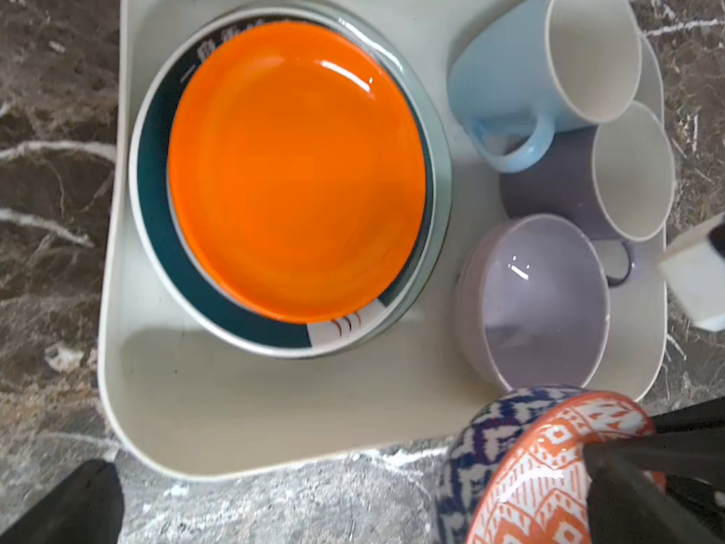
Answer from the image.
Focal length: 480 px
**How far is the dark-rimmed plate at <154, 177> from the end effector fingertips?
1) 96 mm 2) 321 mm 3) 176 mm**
3

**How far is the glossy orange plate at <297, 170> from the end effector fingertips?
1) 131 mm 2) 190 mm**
2

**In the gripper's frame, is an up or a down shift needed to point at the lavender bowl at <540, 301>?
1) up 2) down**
2

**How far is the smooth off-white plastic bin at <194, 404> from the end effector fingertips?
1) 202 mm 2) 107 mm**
1

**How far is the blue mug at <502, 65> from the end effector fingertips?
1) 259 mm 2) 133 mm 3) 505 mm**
1

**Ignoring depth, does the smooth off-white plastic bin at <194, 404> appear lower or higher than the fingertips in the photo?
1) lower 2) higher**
2

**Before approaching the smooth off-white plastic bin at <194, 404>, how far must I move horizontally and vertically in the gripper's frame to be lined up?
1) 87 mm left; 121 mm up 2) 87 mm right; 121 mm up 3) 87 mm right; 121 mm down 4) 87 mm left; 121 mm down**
4

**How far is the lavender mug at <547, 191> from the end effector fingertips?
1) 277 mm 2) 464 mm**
1

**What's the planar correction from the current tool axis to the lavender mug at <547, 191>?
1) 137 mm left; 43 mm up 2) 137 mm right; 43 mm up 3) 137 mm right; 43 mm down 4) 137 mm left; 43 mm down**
3

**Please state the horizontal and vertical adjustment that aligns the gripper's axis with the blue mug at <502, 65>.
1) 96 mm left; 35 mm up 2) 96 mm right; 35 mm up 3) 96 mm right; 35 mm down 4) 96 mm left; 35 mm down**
2

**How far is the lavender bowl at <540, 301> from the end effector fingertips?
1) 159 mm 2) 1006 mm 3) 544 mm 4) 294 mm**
4

